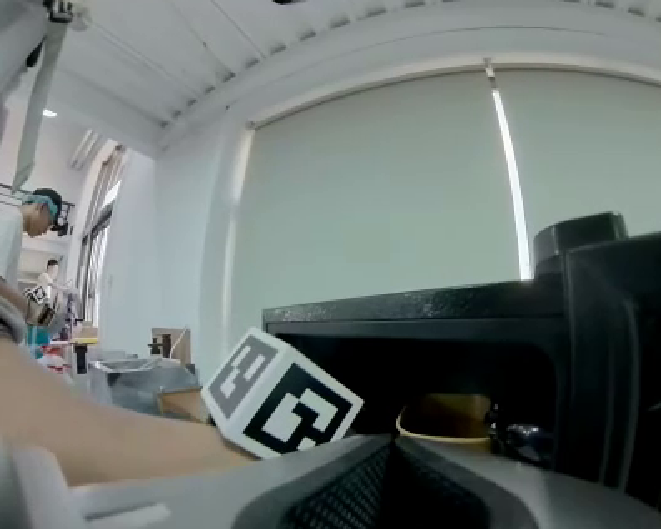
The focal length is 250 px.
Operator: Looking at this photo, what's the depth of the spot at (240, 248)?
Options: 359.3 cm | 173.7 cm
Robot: 173.7 cm
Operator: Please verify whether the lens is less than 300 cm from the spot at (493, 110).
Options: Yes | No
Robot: Yes
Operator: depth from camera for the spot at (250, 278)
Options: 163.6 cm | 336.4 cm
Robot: 163.6 cm
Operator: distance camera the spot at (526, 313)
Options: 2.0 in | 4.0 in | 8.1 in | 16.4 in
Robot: 4.0 in
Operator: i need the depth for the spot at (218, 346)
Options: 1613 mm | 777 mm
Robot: 1613 mm
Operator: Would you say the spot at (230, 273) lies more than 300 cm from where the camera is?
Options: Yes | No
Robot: No
